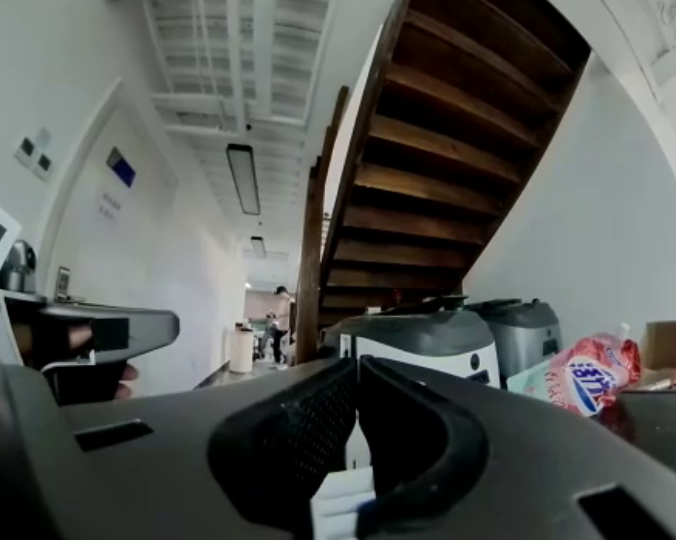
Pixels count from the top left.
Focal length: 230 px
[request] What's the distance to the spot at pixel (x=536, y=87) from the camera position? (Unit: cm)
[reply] approximately 89.1 centimetres
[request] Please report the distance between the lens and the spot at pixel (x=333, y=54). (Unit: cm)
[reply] approximately 97.1 centimetres
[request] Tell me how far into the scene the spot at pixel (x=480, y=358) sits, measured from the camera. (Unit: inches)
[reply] approximately 27.4 inches
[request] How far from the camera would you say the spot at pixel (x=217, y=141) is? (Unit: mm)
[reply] approximately 1993 millimetres
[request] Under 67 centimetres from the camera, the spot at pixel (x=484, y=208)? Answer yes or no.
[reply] no
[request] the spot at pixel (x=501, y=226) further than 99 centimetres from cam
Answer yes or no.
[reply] yes
